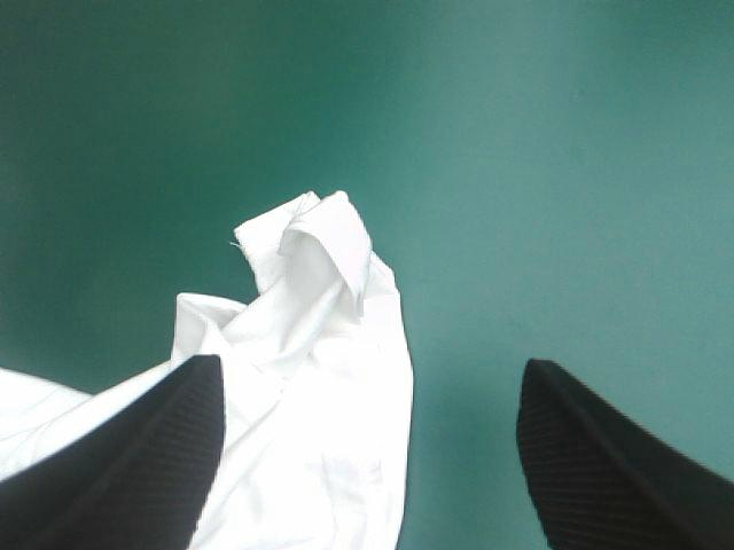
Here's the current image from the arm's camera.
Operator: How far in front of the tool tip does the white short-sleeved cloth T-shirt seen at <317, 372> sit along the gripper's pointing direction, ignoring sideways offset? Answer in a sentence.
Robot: The fingertips would come level with the white short-sleeved cloth T-shirt seen at <317, 372> after a forward move of 179 mm.
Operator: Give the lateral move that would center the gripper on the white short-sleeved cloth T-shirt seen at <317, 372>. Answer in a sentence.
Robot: To line the gripper up with the white short-sleeved cloth T-shirt seen at <317, 372>, it needs to move 30 mm to the left.
